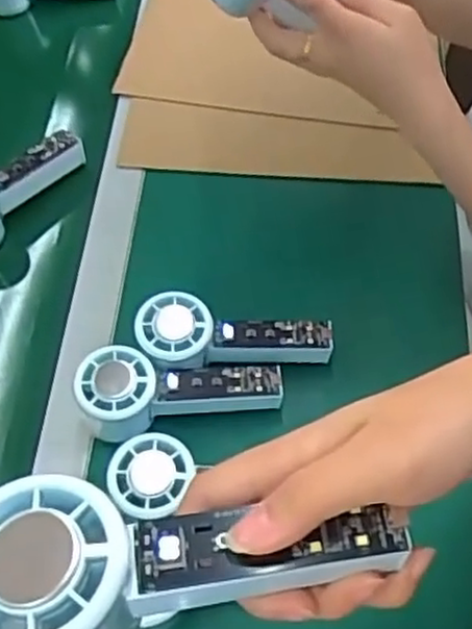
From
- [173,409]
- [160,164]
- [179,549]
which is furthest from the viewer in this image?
[160,164]

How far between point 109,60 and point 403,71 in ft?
1.708

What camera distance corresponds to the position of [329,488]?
249 mm

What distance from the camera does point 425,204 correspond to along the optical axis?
0.713 meters

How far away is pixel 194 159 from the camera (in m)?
0.785

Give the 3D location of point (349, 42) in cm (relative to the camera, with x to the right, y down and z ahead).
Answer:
(7.8, -18.8, 50.0)

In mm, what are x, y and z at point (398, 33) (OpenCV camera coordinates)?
(111, -193, 495)

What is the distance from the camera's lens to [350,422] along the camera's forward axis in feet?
0.883

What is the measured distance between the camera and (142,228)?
0.760 meters

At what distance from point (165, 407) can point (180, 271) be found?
25.4cm

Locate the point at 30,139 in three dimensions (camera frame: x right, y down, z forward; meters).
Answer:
(-0.271, -0.233, 0.991)

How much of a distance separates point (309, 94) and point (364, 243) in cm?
15.9

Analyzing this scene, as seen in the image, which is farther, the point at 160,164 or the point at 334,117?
the point at 160,164

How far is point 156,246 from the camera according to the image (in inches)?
30.48

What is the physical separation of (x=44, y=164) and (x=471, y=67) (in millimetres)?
500

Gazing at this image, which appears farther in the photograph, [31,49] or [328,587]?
[31,49]

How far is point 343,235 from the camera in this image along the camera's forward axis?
0.745m

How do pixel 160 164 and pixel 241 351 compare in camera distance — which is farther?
pixel 160 164

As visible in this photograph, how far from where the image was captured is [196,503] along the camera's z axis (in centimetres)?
28.5

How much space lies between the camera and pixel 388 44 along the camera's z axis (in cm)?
50.1

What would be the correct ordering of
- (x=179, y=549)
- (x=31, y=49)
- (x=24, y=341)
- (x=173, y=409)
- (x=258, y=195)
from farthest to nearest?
(x=31, y=49)
(x=258, y=195)
(x=24, y=341)
(x=173, y=409)
(x=179, y=549)

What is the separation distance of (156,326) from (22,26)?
1.544 feet

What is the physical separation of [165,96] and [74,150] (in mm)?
115
